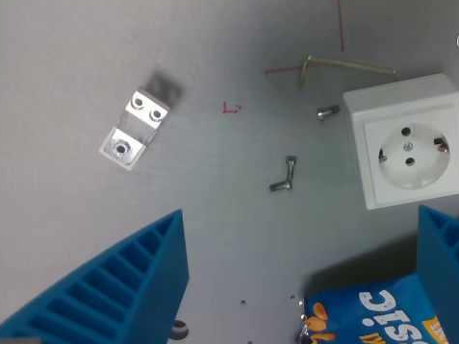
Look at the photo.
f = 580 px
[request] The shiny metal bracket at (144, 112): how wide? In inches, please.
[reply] My estimate is 0.9 in.
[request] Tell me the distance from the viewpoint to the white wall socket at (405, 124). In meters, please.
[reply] Somewhere near 0.348 m.
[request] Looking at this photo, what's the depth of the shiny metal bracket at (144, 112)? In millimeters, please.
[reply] Approximately 365 mm.
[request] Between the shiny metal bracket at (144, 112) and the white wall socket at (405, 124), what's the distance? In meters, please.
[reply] The distance is about 0.160 m.
